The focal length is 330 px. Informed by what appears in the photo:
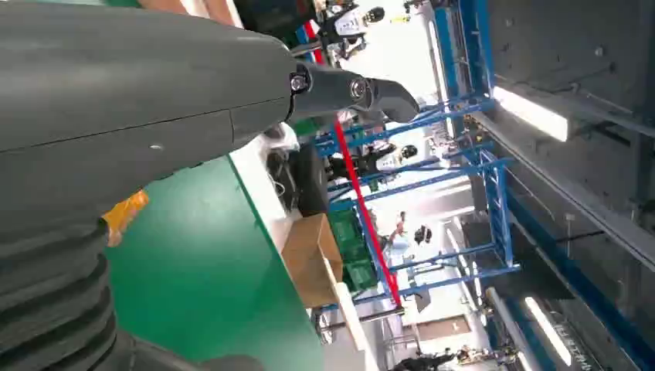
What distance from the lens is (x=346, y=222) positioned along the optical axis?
2855 mm

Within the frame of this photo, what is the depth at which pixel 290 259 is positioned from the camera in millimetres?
952

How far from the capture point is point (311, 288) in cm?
97.3
